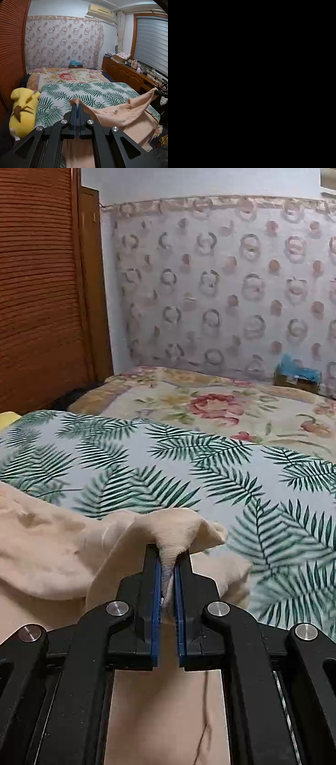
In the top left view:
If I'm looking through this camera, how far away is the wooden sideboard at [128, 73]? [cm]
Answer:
155.5 cm
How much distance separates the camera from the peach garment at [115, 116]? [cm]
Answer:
15.4 cm
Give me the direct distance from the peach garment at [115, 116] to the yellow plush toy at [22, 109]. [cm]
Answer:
43.9 cm
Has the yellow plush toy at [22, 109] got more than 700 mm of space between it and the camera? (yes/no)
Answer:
No
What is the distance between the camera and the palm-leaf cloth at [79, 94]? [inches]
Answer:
16.6 in
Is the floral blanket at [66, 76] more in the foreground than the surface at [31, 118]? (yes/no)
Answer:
No
